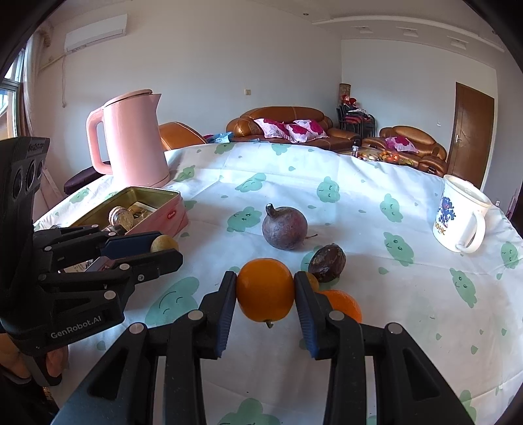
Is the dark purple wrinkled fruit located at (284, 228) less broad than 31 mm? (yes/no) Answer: no
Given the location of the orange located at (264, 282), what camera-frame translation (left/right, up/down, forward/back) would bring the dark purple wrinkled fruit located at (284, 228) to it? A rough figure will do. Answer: 21 mm to the left, 29 mm down, 102 mm back
